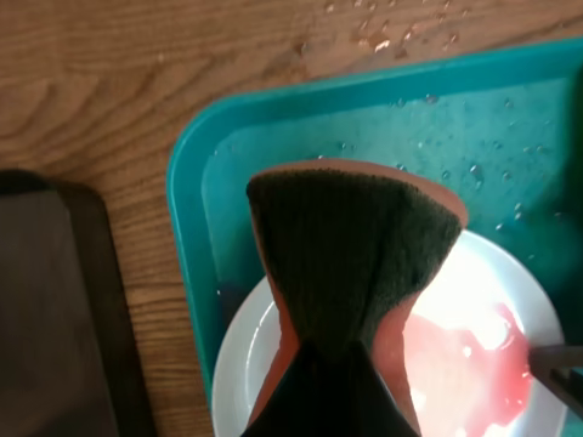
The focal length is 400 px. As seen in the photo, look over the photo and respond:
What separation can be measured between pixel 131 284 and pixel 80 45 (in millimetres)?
138

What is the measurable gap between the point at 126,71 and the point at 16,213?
10.3 centimetres

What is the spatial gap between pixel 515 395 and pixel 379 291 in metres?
0.194

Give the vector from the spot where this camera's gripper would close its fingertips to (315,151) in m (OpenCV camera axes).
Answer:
(0.005, -0.071, 0.124)

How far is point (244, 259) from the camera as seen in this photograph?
230 millimetres

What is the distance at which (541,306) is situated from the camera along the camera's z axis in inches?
7.89

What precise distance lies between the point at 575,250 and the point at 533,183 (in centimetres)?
4.6

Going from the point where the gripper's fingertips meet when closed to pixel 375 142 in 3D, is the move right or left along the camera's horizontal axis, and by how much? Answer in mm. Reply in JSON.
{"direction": "right", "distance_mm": 38}

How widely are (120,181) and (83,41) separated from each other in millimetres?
80

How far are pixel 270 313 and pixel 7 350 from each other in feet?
0.527

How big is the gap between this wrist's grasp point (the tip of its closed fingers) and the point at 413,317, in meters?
0.141

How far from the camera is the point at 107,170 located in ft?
0.778

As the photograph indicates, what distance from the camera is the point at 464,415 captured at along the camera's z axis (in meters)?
0.222

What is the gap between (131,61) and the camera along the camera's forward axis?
9.03 inches

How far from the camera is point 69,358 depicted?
0.812 ft

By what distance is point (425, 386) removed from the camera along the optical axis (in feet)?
0.733

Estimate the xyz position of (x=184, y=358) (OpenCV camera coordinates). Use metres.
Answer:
(-0.064, 0.084, 0.243)

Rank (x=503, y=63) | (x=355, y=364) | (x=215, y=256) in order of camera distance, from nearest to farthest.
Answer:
1. (x=355, y=364)
2. (x=503, y=63)
3. (x=215, y=256)

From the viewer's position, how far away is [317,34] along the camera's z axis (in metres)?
0.216

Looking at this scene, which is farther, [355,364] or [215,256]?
[215,256]

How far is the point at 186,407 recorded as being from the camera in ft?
0.808

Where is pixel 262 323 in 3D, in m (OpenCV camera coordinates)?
(-0.015, 0.059, 0.225)

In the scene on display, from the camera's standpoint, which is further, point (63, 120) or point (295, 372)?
point (63, 120)

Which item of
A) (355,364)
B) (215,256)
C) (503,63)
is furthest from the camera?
(215,256)

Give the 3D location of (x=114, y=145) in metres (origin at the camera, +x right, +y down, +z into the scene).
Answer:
(-0.100, -0.042, 0.235)

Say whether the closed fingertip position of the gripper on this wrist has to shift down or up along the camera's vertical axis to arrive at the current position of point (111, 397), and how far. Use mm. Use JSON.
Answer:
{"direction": "down", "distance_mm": 56}
